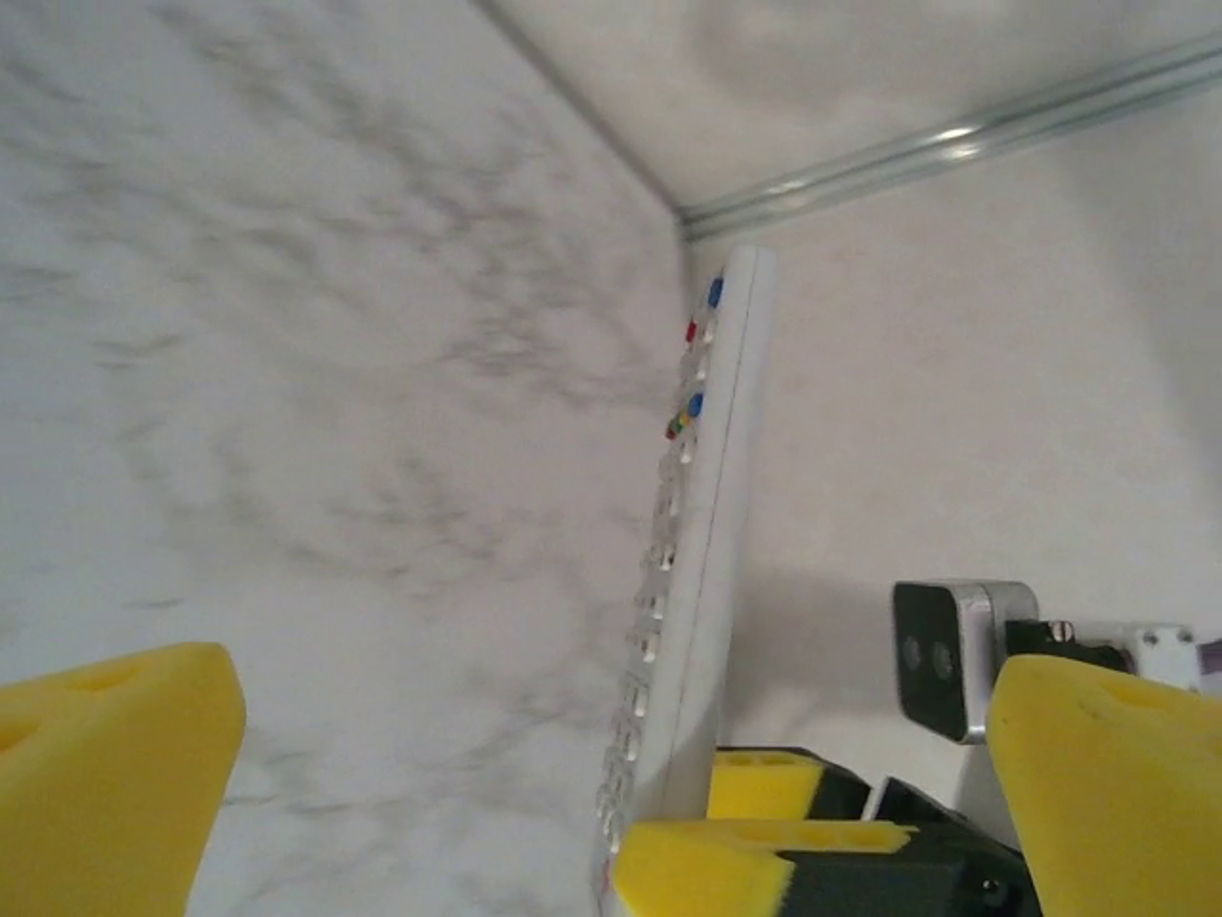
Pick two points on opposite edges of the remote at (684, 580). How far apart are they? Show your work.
True size ≈ 14.3 cm
Endpoints: (650, 818), (732, 251)
Size in pixels = √((732 − 650)² + (818 − 251)²) = 573 px
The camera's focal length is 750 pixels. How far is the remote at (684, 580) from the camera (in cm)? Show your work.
Distance from the camera = focal length × true size ÷ size in pixels = 750 × 14.3 ÷ 573 = 18.7 cm
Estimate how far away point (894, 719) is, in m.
0.701
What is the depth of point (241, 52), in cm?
33.5
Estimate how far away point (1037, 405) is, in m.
0.684
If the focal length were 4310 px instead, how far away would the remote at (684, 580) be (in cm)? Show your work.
Distance from the camera = focal length × true size ÷ size in pixels = 4310 × 14.3 ÷ 573 = 107.6 cm
